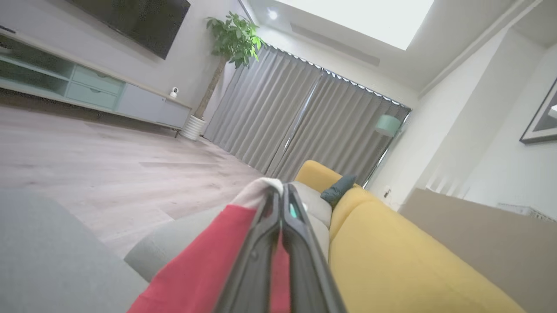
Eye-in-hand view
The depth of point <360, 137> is 3569 mm.
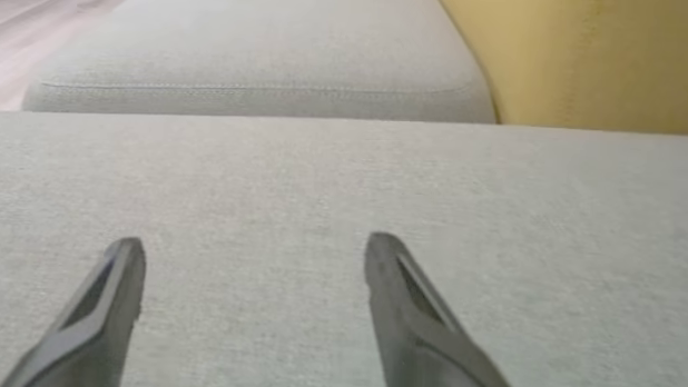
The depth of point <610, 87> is 540 mm.
